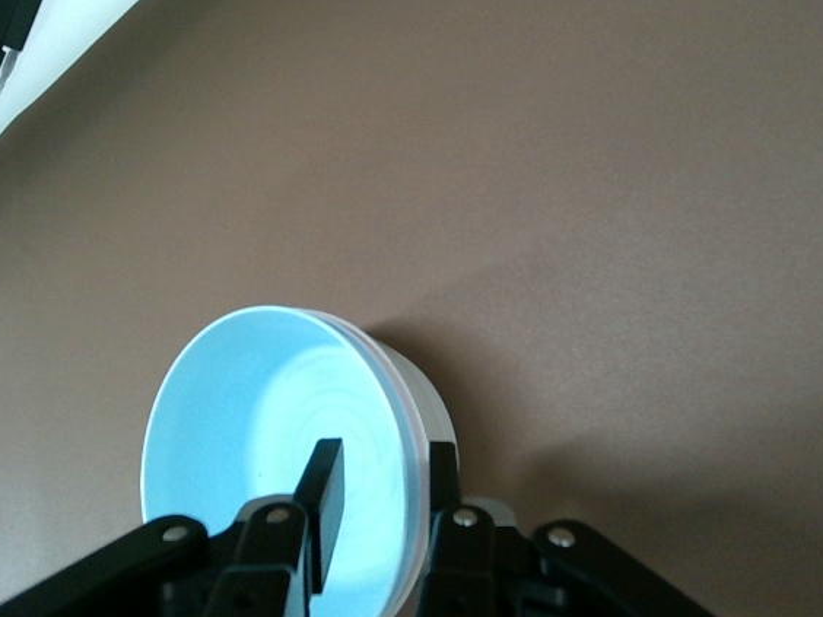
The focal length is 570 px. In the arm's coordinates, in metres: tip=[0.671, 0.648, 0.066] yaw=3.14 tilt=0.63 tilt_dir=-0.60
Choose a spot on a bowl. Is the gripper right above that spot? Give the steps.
Bowl: pixel (245, 455)
Where the gripper would land: (399, 471)
Offset right in the picture: about -0.096 m
Offset up in the picture: about -0.001 m
Picture right, in the arm's axes = (cos(yaw), sin(yaw)) = (cos(3.14), sin(3.14)) = (-1.000, 0.002)
Picture up, in the arm's axes = (-sin(yaw), cos(yaw)) = (-0.002, -1.000)
Move = offset right * picture right + offset up * picture up = -0.096 * (-1.000, 0.002) + (-0.001) * (-0.002, -1.000) = (0.096, 0.001) m
Target = tip + move = (0.671, 0.648) + (0.096, 0.001) = (0.767, 0.649) m
Distance to move = sqrt(0.096^2 + 0.001^2) = 0.096 m
Lined up (within 0.02 m)? 0.096 >= 0.02, so no
